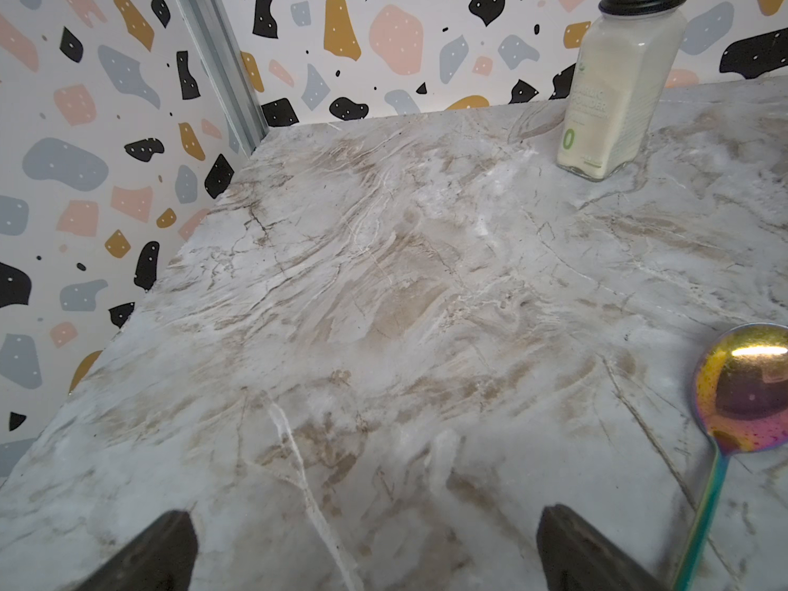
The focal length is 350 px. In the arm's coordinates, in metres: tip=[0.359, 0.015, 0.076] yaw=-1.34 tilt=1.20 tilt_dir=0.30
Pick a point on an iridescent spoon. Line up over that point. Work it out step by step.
Iridescent spoon: pixel (761, 390)
Where the gripper would land: (397, 571)
Offset right in the picture ~ 0.155 m
Offset up in the picture ~ 0.052 m
Picture right, in the arm's axes = (cos(yaw), sin(yaw)) = (cos(-1.34), sin(-1.34)) = (0.229, -0.973)
Picture up, in the arm's axes = (-sin(yaw), cos(yaw)) = (0.973, 0.229)
Move = offset right * picture right + offset up * picture up = 0.155 * (0.229, -0.973) + 0.052 * (0.973, 0.229) = (0.086, -0.139) m
Goal = tip + move = (0.359, 0.015) + (0.086, -0.139) = (0.445, -0.124) m
Distance to move = sqrt(0.086**2 + (-0.139)**2) = 0.163 m
Lined up before the move (within 0.02 m)? 0.163 >= 0.02, so no
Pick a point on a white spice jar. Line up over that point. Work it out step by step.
White spice jar: pixel (618, 94)
Where the gripper would land: (397, 571)
Offset right in the picture ~ 0.157 m
Offset up in the picture ~ 0.220 m
Picture right, in the arm's axes = (cos(yaw), sin(yaw)) = (cos(-1.34), sin(-1.34)) = (0.229, -0.973)
Picture up, in the arm's axes = (-sin(yaw), cos(yaw)) = (0.973, 0.229)
Move = offset right * picture right + offset up * picture up = 0.157 * (0.229, -0.973) + 0.220 * (0.973, 0.229) = (0.250, -0.102) m
Goal = tip + move = (0.359, 0.015) + (0.250, -0.102) = (0.609, -0.087) m
Distance to move = sqrt(0.250**2 + (-0.102)**2) = 0.270 m
Lined up before the move (within 0.02 m)? 0.270 >= 0.02, so no
